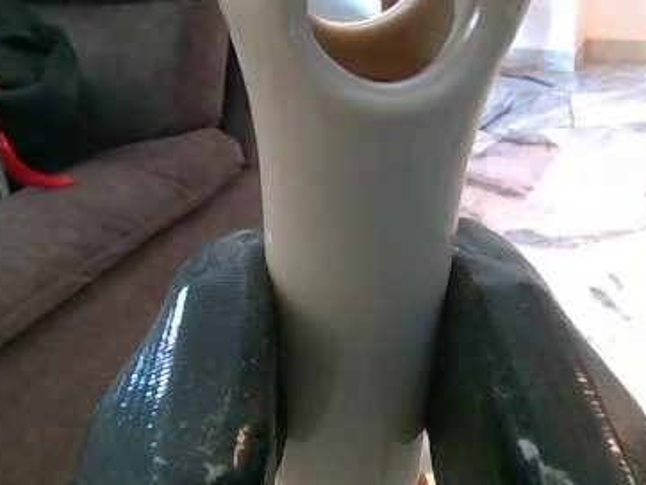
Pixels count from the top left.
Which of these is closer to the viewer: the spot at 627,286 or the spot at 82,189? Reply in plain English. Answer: In the comparison between the spot at 627,286 and the spot at 82,189, the closer to the camera is the spot at 82,189.
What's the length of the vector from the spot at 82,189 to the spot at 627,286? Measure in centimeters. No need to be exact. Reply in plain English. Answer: The vector from the spot at 82,189 to the spot at 627,286 has a length of 108 centimeters.
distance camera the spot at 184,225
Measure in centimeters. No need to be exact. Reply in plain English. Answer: The spot at 184,225 sits 90 centimeters from the camera.
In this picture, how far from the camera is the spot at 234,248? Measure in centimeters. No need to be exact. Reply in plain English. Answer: The photo places the spot at 234,248 at a depth of 9 centimeters.
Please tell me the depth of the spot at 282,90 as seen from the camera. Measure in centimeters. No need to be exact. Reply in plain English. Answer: By my estimate, the spot at 282,90 is 6 centimeters from the camera.
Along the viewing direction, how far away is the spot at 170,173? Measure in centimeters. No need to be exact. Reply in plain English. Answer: The spot at 170,173 sits 88 centimeters from the camera.
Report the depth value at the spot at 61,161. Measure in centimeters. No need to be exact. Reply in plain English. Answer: The spot at 61,161 sits 89 centimeters from the camera.
